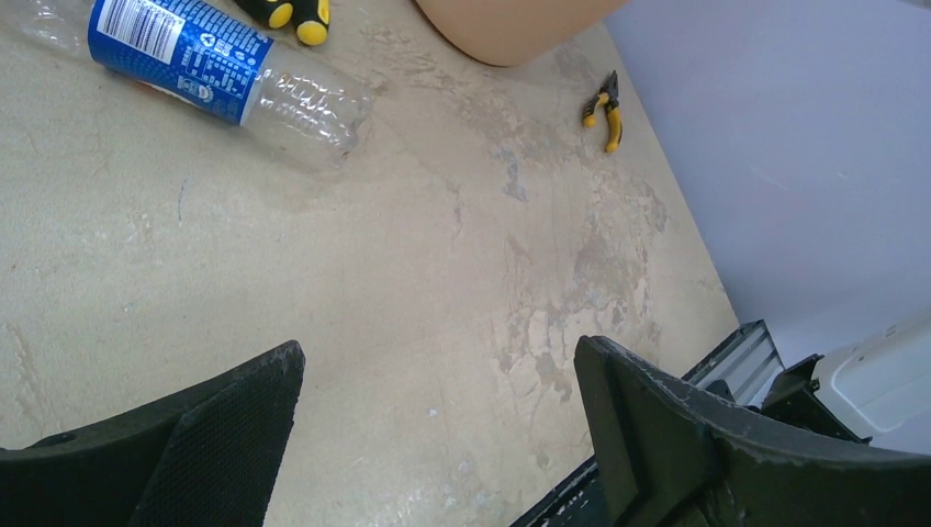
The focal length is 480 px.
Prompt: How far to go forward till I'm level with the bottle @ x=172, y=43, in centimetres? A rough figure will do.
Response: Roughly 17cm ahead of the tips.

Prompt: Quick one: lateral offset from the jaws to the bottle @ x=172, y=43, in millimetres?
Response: My estimate is 149mm left.

